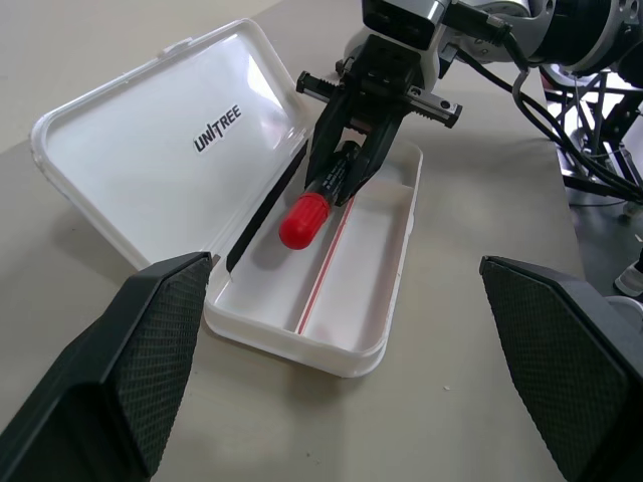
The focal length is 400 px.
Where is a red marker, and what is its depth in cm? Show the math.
Location: (308, 213)
Edges: (309, 185), (333, 203)
Apparent size = √((333 − 309)² + (203 − 185)²) = 30 px
Actual size ≈ 1.6 cm
Distance from the camera = focal length × actual size ÷ apparent size = 400 × 1.6 ÷ 30 = 21.3 cm
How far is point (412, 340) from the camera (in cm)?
18.6
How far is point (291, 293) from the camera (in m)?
0.201
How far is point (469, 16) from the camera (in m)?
0.208
